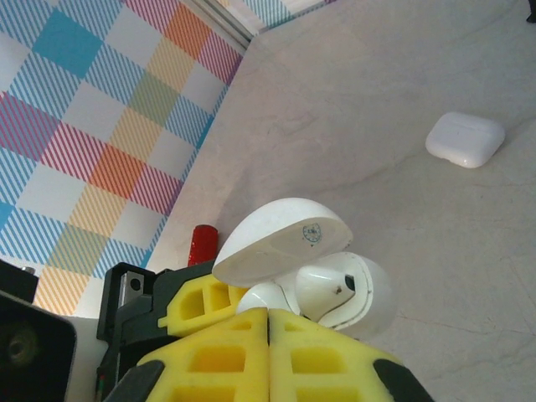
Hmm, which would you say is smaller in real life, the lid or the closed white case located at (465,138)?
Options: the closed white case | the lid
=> the lid
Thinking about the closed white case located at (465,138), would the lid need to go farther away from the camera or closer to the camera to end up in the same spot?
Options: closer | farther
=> farther
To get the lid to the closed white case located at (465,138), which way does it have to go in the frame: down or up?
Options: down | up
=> up
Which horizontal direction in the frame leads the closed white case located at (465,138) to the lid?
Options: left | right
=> left
